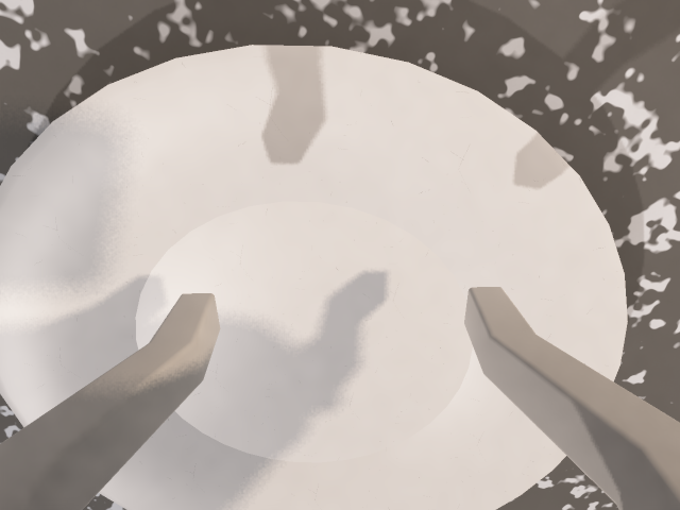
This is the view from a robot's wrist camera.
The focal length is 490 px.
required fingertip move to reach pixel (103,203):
Left: 7 centimeters, then up: 1 centimeter, then forward: 3 centimeters.
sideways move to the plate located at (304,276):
Left: 1 centimeter.
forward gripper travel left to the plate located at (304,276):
4 centimeters.
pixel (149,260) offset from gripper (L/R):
Left: 6 centimeters.
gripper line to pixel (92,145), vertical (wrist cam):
Up: 3 centimeters.
